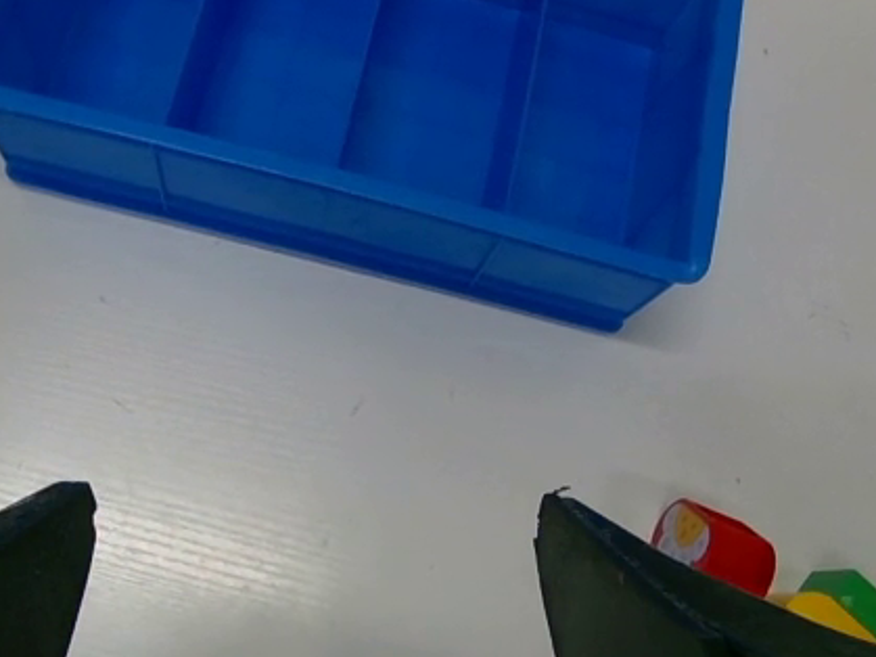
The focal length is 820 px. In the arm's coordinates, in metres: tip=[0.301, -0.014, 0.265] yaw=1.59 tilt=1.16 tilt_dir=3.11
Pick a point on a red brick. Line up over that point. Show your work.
Red brick: at (709, 547)
Spot straight below the gripper: (264, 597)
Offset right in the picture ≈ 0.192 m
Offset up in the picture ≈ 0.021 m
Picture right, in the arm's axes = (cos(yaw), sin(yaw)) = (cos(1.59), sin(1.59)) = (-0.019, 1.000)
Picture up, in the arm's axes = (-sin(yaw), cos(yaw)) = (-1.000, -0.019)
Move = offset right × picture right + offset up × picture up = 0.192 × (-0.019, 1.000) + 0.021 × (-1.000, -0.019) = (-0.025, 0.192) m
Goal = tip + move = (0.301, -0.014) + (-0.025, 0.192) = (0.276, 0.178) m
Distance to move = √((-0.025)² + 0.192²) = 0.194 m
Lined up already (within 0.02 m)? 0.194 ≥ 0.02, so no
